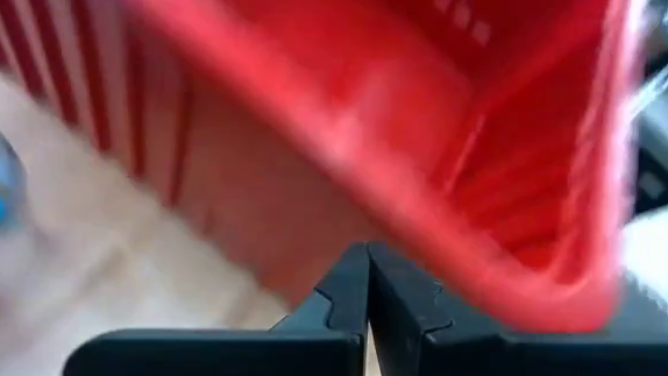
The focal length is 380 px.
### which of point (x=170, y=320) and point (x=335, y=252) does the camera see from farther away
point (x=170, y=320)

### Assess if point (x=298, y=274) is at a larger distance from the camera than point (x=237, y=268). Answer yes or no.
no

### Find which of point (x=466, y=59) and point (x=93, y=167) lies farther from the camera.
point (x=466, y=59)

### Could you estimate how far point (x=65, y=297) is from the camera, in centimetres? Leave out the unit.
23.7

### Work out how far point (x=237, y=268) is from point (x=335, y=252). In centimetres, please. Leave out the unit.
13.4

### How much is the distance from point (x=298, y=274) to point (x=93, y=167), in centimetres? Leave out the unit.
17.6

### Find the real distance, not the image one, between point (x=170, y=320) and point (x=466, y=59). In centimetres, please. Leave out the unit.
41.5

